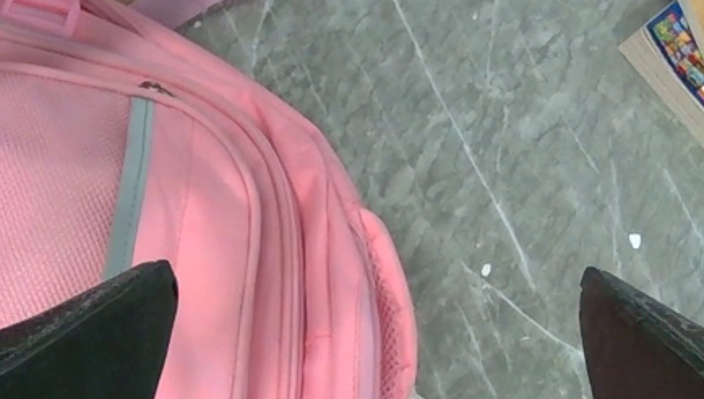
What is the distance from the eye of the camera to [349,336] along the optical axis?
0.302 metres

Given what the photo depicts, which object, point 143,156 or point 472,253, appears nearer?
point 143,156

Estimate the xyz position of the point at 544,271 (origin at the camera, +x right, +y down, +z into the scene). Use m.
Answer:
(0.119, 0.045, 0.425)

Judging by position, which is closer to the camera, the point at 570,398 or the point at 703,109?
the point at 570,398

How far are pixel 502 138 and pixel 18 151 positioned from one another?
0.278m

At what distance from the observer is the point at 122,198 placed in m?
0.289

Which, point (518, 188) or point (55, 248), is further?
point (518, 188)

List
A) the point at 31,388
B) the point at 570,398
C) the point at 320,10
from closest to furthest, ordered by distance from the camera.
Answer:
the point at 31,388 < the point at 570,398 < the point at 320,10

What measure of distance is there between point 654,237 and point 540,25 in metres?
0.163

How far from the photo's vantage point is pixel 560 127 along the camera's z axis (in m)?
0.455

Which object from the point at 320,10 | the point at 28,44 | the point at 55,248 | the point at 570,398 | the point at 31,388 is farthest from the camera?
the point at 320,10

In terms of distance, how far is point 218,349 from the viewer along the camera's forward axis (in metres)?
0.290

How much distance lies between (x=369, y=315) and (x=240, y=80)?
6.19 inches

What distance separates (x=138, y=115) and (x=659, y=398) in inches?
10.23

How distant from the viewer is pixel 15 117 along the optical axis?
0.295 metres

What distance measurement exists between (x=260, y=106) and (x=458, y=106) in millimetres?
136

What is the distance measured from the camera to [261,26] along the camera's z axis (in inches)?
17.16

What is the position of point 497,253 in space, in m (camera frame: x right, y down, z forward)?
(0.089, 0.033, 0.422)

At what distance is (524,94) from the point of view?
18.00 inches

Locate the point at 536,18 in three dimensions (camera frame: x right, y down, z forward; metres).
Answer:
(0.128, -0.125, 0.476)

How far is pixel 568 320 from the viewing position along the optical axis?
419mm

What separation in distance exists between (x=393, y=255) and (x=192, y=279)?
10.4 cm

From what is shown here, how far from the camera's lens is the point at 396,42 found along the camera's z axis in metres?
0.451
